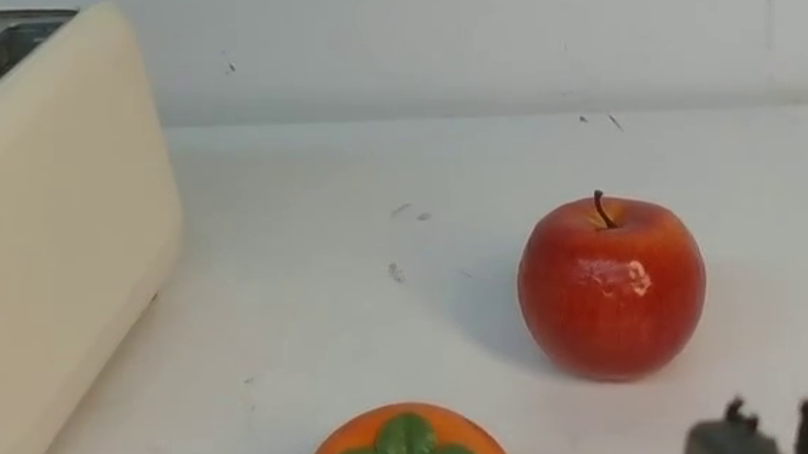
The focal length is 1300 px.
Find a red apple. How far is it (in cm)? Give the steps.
Pixel: (610, 267)
Endpoints: (518, 268), (702, 307)
Apparent span = sqrt((702 - 518)**2 + (307 - 268)**2) = 188 px
Physical span ~ 8.0 cm
Depth = focal length * physical span / apparent span = 1300 * 8.0 / 188 = 55.3 cm
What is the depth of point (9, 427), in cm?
54.5
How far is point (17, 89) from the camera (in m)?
0.564
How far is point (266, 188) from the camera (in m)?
0.818
